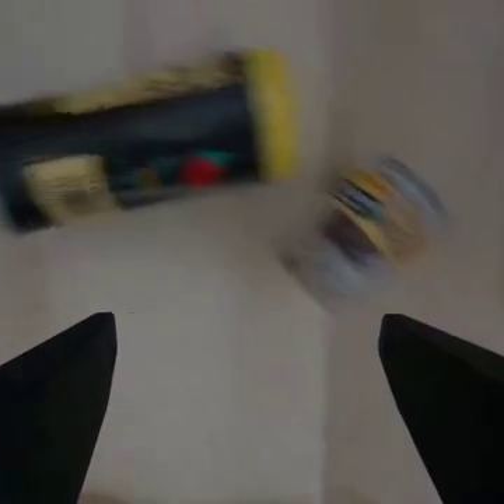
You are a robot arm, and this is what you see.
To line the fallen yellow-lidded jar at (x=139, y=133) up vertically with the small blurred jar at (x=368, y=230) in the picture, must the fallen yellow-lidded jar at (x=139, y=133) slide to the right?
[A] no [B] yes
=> B
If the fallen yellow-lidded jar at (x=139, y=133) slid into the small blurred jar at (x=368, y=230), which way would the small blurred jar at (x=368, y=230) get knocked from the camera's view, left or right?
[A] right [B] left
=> A
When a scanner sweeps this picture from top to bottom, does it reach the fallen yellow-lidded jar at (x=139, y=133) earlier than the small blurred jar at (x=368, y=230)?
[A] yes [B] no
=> A
